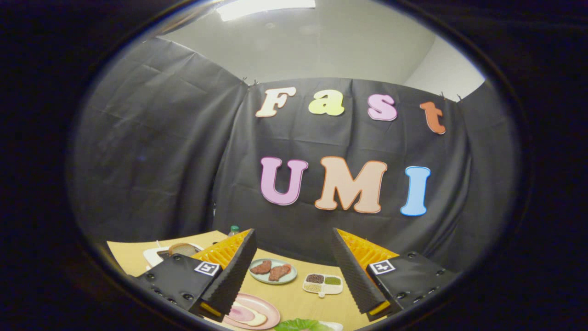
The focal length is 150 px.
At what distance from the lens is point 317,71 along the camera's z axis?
64.38 inches

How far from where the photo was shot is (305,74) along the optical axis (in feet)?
5.631

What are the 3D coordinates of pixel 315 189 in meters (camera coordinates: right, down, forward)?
(0.093, 0.112, 0.791)

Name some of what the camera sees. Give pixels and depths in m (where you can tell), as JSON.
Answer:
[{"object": "leafy greens", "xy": [300, 325]}, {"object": "bottle cap", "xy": [234, 228], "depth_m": 0.512}, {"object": "white toaster", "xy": [154, 255]}, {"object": "wooden table", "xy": [294, 299]}, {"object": "pink plate", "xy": [271, 315]}, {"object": "green plate", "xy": [273, 271], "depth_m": 0.489}]

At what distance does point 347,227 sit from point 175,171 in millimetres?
1061

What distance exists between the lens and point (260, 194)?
2.898ft

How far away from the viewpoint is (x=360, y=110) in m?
0.775

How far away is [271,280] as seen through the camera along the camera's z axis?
1.392 ft

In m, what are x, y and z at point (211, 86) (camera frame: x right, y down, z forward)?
(-0.645, -0.725, 0.805)

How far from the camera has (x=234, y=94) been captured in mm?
1014

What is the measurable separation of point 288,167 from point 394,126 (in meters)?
0.682

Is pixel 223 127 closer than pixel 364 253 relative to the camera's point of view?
No

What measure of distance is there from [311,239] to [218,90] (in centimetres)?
133.5

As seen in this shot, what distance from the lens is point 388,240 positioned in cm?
61.3

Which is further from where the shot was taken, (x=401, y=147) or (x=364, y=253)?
(x=401, y=147)

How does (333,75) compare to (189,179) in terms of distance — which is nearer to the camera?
(189,179)

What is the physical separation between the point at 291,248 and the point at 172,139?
1.044 meters

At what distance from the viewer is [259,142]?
0.956 metres
